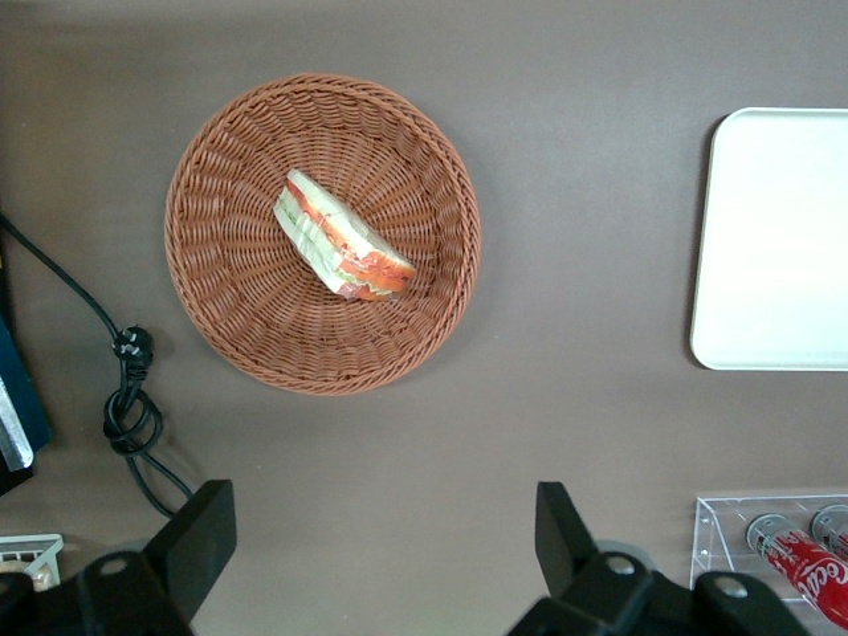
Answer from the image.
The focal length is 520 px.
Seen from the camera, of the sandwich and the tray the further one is the tray.
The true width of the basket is 29 centimetres.
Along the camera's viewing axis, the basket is 52 centimetres out.
